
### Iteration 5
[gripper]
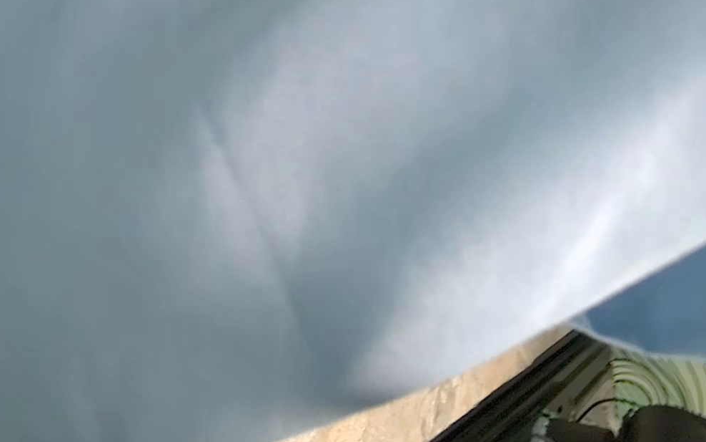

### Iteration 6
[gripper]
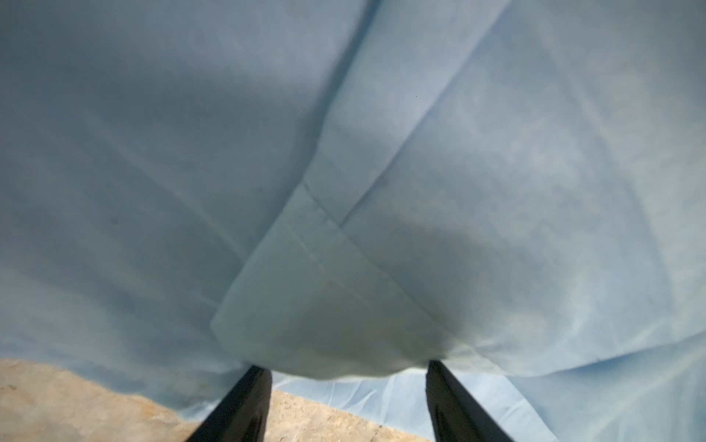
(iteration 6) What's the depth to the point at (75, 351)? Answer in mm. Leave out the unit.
100
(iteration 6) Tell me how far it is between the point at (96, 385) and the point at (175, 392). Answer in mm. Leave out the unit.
31
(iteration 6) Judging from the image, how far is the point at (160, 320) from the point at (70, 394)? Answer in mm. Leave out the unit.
51
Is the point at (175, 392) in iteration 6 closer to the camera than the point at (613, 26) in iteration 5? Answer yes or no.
no
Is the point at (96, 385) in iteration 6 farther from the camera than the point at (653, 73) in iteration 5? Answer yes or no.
yes
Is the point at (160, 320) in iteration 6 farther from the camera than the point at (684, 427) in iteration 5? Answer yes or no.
no
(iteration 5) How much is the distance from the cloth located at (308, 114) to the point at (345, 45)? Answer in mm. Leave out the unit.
15
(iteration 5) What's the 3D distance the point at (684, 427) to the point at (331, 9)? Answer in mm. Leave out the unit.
436
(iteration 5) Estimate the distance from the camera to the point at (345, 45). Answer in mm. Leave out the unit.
95
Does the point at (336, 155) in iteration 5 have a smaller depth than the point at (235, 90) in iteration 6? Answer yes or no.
no
